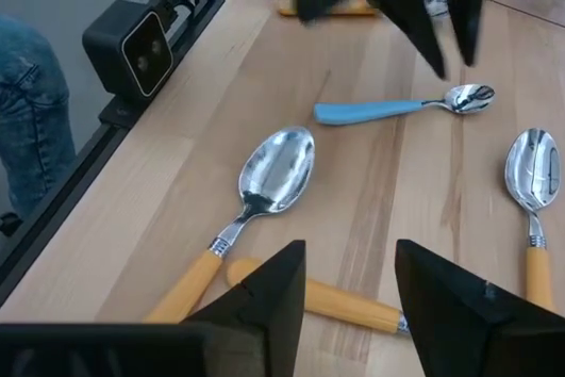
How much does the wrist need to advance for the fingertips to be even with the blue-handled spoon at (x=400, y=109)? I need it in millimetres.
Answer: 176 mm
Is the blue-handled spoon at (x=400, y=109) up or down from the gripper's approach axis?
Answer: up
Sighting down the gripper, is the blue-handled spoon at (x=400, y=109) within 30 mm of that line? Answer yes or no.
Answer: no
